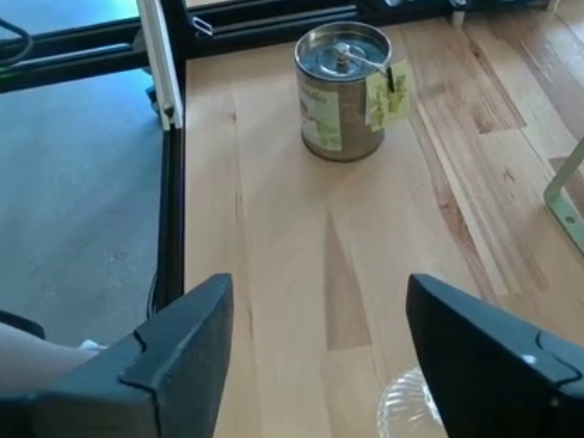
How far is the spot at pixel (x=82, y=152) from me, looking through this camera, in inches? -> approx. 64 inches
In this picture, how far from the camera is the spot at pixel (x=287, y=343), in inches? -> approx. 13 inches
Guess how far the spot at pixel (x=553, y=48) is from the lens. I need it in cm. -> approx. 46 centimetres
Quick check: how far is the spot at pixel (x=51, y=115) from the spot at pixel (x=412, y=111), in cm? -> approx. 172 centimetres
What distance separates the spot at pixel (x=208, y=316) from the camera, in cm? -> approx. 8 centimetres
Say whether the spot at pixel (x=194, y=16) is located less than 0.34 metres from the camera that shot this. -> nope
